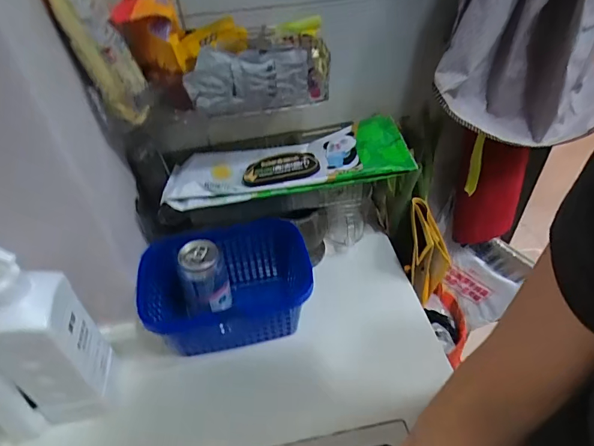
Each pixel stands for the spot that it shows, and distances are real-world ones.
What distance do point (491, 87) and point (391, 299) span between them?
1.170 feet

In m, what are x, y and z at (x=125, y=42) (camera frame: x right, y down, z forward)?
(-0.181, -0.189, 0.435)

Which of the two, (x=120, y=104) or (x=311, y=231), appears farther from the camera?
(x=311, y=231)

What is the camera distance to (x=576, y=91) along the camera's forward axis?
62.8cm

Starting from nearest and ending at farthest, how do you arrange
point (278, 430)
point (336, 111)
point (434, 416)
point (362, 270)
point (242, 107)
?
point (434, 416) < point (242, 107) < point (278, 430) < point (362, 270) < point (336, 111)

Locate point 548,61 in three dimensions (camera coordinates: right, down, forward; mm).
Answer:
(369, -238, 608)

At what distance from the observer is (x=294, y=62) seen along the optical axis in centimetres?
46.9

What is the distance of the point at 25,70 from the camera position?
43.8 cm

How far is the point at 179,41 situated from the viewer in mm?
435

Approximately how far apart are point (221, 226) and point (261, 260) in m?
0.090

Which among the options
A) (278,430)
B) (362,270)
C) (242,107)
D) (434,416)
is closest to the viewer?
(434,416)

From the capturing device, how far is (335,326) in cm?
67.1

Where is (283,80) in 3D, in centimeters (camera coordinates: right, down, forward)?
(-1.6, -16.6, 48.3)

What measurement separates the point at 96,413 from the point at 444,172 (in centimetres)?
68.2

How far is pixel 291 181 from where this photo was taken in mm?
572

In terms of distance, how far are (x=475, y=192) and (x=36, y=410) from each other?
29.03 inches

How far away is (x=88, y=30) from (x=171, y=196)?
230mm

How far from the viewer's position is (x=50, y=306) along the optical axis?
416mm

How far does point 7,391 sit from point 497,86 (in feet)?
2.439

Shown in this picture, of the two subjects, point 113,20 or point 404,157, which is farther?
point 404,157

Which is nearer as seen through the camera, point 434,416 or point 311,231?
point 434,416

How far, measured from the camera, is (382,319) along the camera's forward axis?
2.223 ft

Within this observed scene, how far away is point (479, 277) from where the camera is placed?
90.7 centimetres
